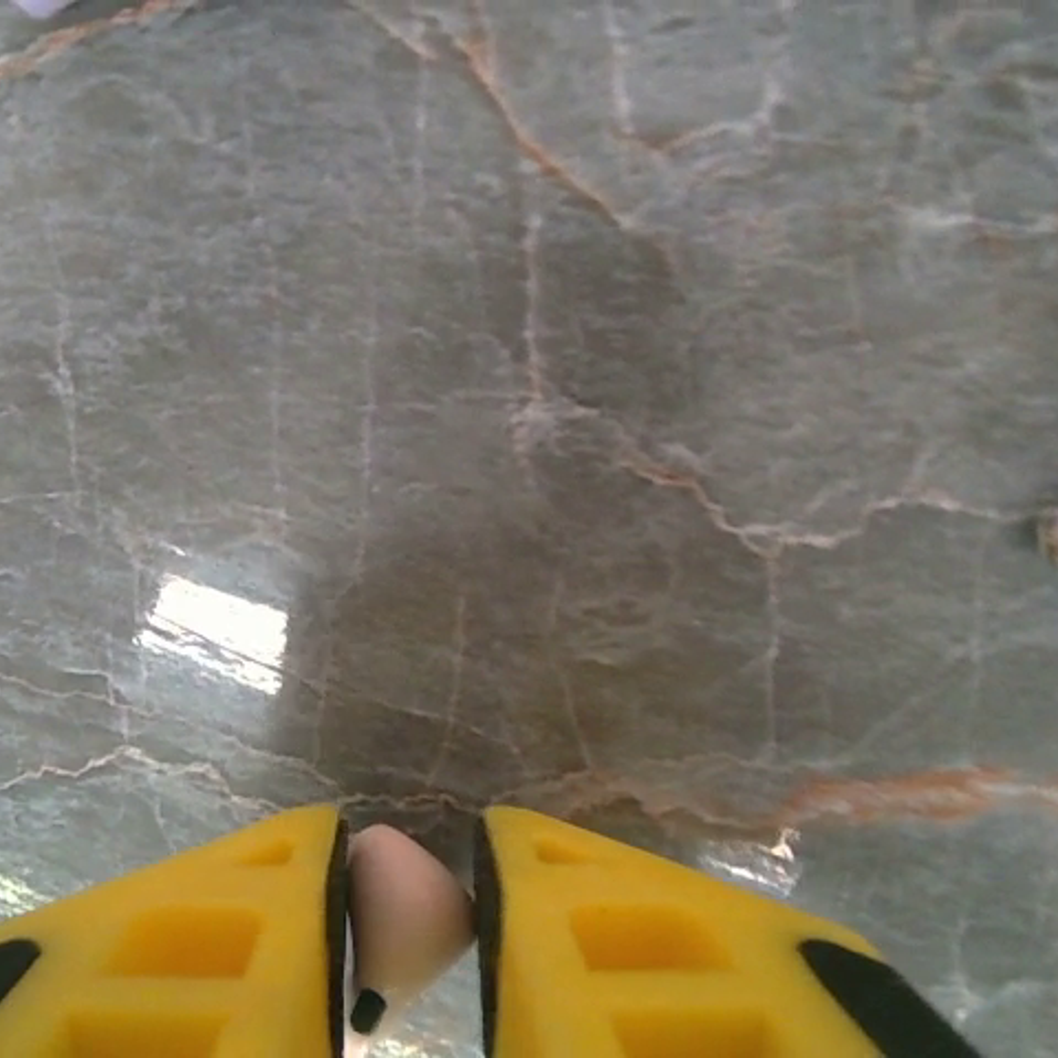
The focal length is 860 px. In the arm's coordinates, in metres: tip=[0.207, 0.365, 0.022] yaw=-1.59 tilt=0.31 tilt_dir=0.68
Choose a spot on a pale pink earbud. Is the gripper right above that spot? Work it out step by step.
Pale pink earbud: at (406, 900)
Spot straight below the gripper: (417, 845)
Offset right in the image ~ 0.000 m
Offset up in the image ~ -0.003 m
Image right, in the arm's axes = (cos(yaw), sin(yaw)) = (cos(-1.59), sin(-1.59)) = (-0.019, -1.000)
Image up, in the arm's axes = (-sin(yaw), cos(yaw)) = (1.000, -0.019)
Move = offset right * image right + offset up * image up = 0.000 * (-0.019, -1.000) + (-0.003) * (1.000, -0.019) = (-0.003, 0.000) m
Target = tip + move = (0.207, 0.365) + (-0.003, 0.000) = (0.204, 0.365) m
Length of the move = sqrt((-0.003)**2 + 0.000**2) = 0.003 m
Lined up (within 0.02 m)? 0.003 < 0.02, so yes
